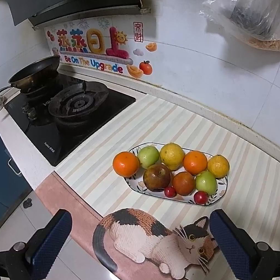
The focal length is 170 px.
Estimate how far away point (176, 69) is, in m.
0.514
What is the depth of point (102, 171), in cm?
46.2
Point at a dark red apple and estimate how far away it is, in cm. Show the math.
Pixel: (156, 177)
Edge pixels: (143, 177), (171, 177)
Apparent span = 171 - 143 = 28 px
Physical span ~ 6.6 cm
Depth = focal length * physical span / apparent span = 170 * 6.6 / 28 = 40.1 cm
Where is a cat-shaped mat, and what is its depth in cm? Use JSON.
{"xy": [155, 238], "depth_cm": 35.3}
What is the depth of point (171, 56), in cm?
48.5
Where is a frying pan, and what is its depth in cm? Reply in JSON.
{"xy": [35, 73], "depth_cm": 60.3}
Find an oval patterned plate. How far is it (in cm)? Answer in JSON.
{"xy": [214, 200], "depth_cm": 37.1}
